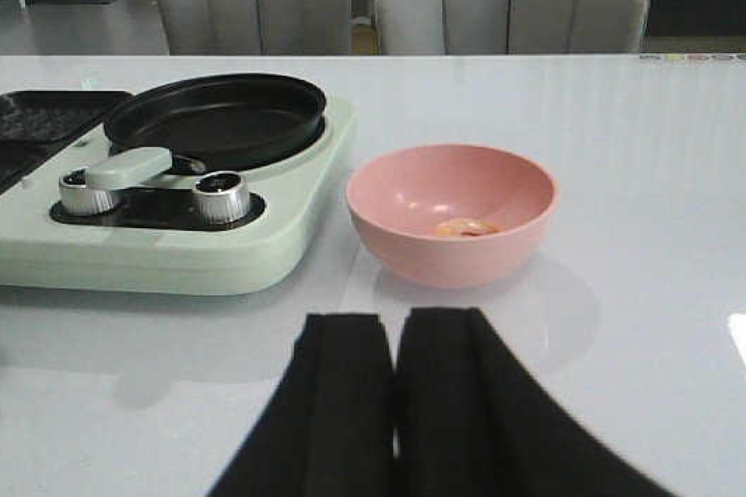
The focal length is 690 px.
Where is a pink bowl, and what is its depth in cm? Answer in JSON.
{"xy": [407, 191], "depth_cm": 48.2}
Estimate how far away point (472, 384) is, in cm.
9.4
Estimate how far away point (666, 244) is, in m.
0.470
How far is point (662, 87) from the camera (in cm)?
74.4
